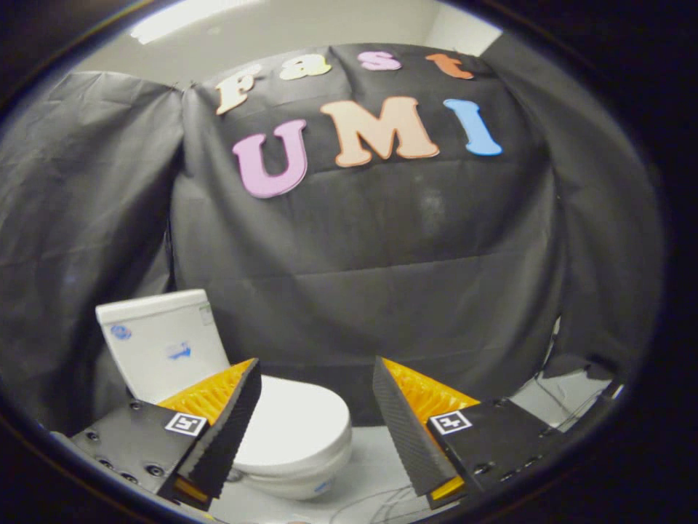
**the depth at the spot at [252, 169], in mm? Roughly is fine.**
740

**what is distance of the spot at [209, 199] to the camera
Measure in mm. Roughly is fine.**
777

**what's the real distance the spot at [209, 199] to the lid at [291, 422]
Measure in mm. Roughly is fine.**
879

